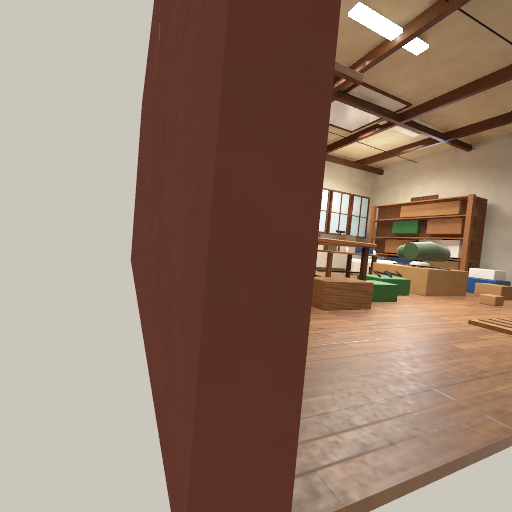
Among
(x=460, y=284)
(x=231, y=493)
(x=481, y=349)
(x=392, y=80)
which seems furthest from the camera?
(x=460, y=284)

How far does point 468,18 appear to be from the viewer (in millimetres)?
3914

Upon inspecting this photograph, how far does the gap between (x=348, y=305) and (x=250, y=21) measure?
3.326 metres

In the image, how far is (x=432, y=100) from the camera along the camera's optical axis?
5.922m

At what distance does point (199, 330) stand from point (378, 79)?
6.585m

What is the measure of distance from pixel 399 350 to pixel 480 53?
5.386 m

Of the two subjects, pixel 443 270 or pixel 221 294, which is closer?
pixel 221 294

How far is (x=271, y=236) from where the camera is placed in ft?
2.020

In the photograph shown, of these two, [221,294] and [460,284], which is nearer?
[221,294]

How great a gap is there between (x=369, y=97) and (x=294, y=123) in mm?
6744

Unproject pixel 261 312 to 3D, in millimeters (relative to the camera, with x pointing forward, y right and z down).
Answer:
(619, 12, 127)

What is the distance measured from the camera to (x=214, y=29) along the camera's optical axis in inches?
24.57

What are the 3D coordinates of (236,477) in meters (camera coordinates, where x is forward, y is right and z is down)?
(0.623, -0.044, 0.500)

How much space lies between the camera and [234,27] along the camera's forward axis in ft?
1.793

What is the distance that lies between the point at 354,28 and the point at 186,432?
5.604m

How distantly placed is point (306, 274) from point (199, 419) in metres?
0.391

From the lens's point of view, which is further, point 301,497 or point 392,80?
point 392,80

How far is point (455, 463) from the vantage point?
100.6cm

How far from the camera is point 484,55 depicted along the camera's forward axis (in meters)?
4.577

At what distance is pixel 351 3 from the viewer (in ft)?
12.605

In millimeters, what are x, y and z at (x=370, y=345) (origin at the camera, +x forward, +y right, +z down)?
(2190, 909, 711)

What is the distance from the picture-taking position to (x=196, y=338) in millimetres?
594

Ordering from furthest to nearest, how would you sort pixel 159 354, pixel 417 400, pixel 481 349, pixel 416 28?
pixel 416 28 > pixel 481 349 > pixel 417 400 > pixel 159 354
